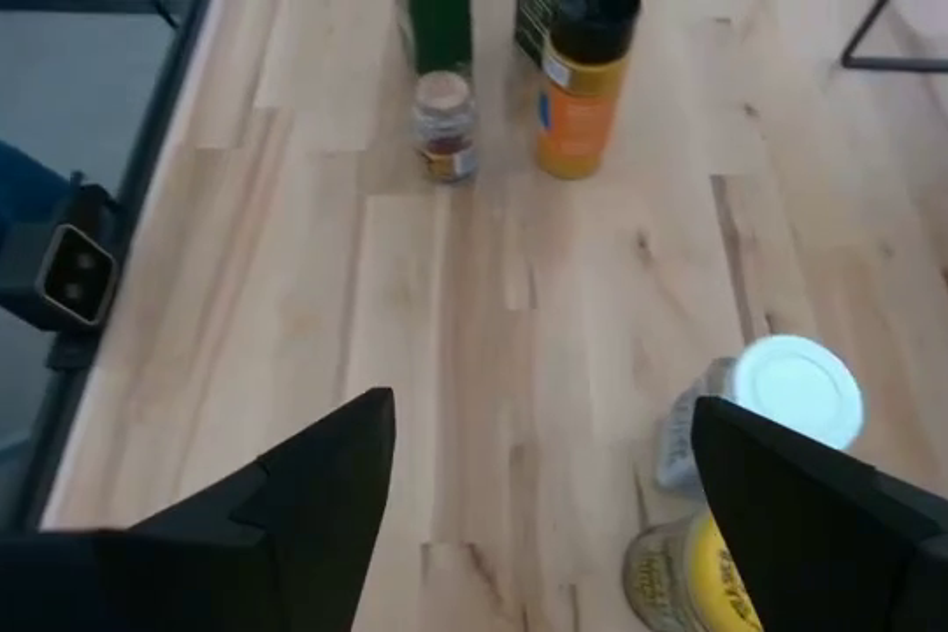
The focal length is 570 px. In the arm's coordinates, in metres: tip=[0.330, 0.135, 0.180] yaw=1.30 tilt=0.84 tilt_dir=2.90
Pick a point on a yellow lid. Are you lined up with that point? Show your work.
Yellow lid: at (724, 606)
Going straight down, the gripper lands at: (526, 537)
Offset right in the image ≈ 0.057 m
Offset up in the image ≈ -0.032 m
Image right, in the arm's axes = (cos(yaw), sin(yaw)) = (cos(1.30), sin(1.30)) = (0.267, 0.964)
Image up, in the arm's axes = (-sin(yaw), cos(yaw)) = (-0.964, 0.267)
Move = offset right × image right + offset up × image up = 0.057 × (0.267, 0.964) + (-0.032) × (-0.964, 0.267) = (0.046, 0.046) m
New position = tip + move = (0.330, 0.135) + (0.046, 0.046) = (0.376, 0.181) m
Length of the move = √(0.046² + 0.046²) = 0.065 m
Lined up (within 0.02 m)? 0.065 ≥ 0.02, so no
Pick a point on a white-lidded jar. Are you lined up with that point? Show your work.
White-lidded jar: at (785, 380)
Going straight down, the gripper lands at: (526, 537)
Offset right in the image ≈ 0.090 m
Offset up in the image ≈ 0.039 m
Image right, in the arm's axes = (cos(yaw), sin(yaw)) = (cos(1.30), sin(1.30)) = (0.267, 0.964)
Image up, in the arm's axes = (-sin(yaw), cos(yaw)) = (-0.964, 0.267)
Move = offset right × image right + offset up × image up = 0.090 × (0.267, 0.964) + 0.039 × (-0.964, 0.267) = (-0.014, 0.097) m
New position = tip + move = (0.330, 0.135) + (-0.014, 0.097) = (0.316, 0.232) m
Length of the move = √((-0.014)² + 0.097²) = 0.098 m
Lined up (within 0.02 m)? 0.098 ≥ 0.02, so no
